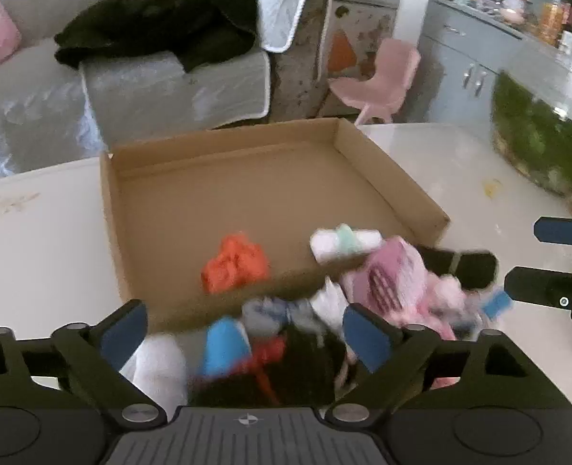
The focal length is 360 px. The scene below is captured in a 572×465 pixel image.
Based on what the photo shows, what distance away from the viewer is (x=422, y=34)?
4.186 ft

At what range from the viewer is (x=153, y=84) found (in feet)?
3.027

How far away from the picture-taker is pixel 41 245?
0.310 metres

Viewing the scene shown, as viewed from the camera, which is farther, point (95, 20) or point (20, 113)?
point (95, 20)

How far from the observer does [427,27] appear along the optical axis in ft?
4.059

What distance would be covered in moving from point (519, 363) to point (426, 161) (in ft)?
1.689

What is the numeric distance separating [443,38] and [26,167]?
158.3 centimetres

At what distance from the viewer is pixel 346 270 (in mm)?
301

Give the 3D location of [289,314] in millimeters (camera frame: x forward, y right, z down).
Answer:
(266, 3, 62)

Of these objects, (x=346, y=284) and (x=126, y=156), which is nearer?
(x=346, y=284)

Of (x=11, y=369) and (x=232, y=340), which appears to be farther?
(x=232, y=340)

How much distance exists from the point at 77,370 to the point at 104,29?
112.1 centimetres

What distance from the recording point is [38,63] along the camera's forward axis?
857mm

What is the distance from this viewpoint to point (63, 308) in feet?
0.880

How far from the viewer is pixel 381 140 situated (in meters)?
0.561

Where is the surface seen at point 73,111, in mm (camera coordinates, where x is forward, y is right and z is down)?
(861, -604, -351)

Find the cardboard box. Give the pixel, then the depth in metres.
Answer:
(392, 174), 0.421 metres

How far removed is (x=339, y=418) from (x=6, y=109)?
1116mm
